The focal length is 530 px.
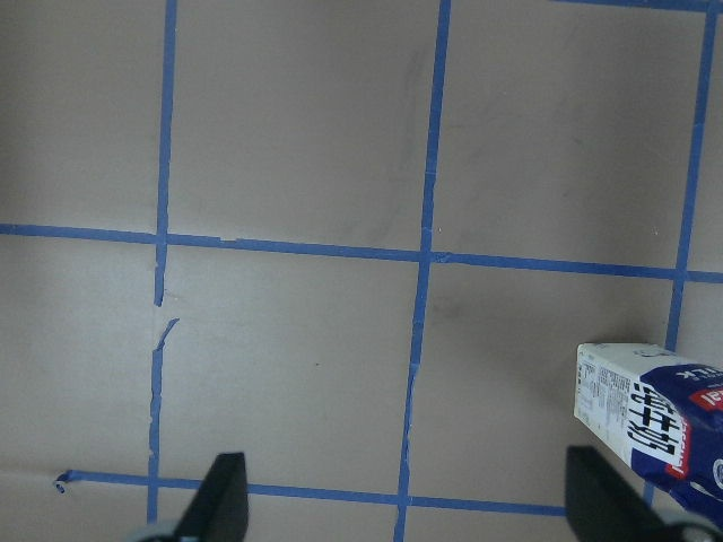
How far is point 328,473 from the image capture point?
1.684ft

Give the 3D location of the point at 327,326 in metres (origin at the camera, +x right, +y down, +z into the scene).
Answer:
(-0.035, 0.053, 0.497)

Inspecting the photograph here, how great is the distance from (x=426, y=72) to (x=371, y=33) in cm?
6.0

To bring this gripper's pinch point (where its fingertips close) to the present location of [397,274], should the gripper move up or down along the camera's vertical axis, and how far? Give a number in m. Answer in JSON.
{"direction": "up", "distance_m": 0.054}

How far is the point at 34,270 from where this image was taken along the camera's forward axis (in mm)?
494

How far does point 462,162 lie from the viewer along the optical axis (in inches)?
18.87

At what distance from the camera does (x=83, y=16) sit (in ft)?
1.536

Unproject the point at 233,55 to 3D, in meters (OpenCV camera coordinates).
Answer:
(-0.117, -0.193, 0.471)

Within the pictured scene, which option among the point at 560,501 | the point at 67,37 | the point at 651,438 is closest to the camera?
the point at 651,438

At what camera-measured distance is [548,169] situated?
47.9 centimetres

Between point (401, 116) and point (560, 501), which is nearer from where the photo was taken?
point (401, 116)

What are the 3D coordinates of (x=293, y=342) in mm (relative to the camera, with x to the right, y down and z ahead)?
(-67, 68, 499)

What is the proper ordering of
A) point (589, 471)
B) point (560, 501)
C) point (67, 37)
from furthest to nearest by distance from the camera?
1. point (560, 501)
2. point (67, 37)
3. point (589, 471)

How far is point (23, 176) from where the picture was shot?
19.08 inches

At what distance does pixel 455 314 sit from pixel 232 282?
212mm

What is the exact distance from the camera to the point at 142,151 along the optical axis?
481 mm

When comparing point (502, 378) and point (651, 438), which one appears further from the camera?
point (502, 378)

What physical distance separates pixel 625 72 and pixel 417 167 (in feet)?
0.666

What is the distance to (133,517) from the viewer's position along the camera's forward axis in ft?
1.708

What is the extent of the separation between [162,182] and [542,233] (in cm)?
35.4

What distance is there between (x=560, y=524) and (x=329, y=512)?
9.00 inches

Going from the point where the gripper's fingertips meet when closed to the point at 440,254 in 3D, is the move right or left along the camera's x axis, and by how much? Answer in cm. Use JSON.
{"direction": "right", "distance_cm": 5.9}

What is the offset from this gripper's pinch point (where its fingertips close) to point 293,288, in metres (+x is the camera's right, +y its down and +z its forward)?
(-0.078, -0.041, 0.334)

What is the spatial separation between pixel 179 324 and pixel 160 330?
0.060 feet

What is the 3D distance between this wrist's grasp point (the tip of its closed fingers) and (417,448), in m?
0.370

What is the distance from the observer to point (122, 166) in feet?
1.583

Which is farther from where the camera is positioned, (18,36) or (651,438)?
(18,36)
